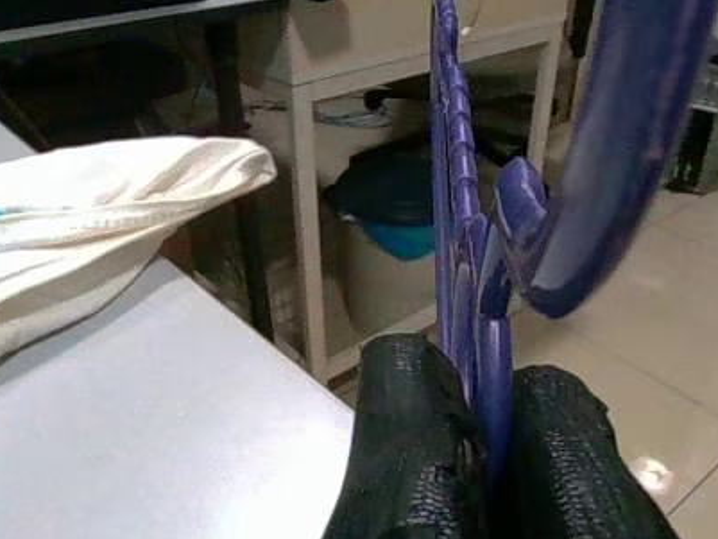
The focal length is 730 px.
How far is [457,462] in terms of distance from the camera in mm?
66

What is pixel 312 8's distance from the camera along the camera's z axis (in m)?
0.877

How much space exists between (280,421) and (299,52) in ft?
2.242

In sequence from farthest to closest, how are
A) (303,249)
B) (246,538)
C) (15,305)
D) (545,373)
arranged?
(303,249), (15,305), (246,538), (545,373)

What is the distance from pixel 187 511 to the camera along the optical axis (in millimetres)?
249

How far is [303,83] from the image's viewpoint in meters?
0.913

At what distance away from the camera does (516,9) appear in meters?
1.061

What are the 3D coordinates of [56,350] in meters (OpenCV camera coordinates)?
(-0.130, 0.035, 0.324)

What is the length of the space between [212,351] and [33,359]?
7.3 centimetres

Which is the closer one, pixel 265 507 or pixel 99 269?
pixel 265 507

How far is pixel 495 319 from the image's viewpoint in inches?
3.17

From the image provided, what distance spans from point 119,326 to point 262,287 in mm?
699

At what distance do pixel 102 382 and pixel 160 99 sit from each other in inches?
27.89

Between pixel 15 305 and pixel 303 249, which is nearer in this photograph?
pixel 15 305

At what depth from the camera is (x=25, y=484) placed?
260 millimetres

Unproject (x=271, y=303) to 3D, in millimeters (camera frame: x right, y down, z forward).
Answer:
(-135, 55, 1155)

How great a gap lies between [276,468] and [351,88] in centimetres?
75.2

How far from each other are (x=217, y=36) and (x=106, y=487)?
27.07 inches

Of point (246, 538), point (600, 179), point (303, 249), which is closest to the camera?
point (600, 179)

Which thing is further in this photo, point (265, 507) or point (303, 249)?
point (303, 249)

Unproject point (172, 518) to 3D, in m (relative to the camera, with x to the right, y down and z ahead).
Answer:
(-0.062, 0.084, 0.246)

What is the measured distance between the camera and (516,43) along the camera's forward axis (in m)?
1.092

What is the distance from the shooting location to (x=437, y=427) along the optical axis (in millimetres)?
70
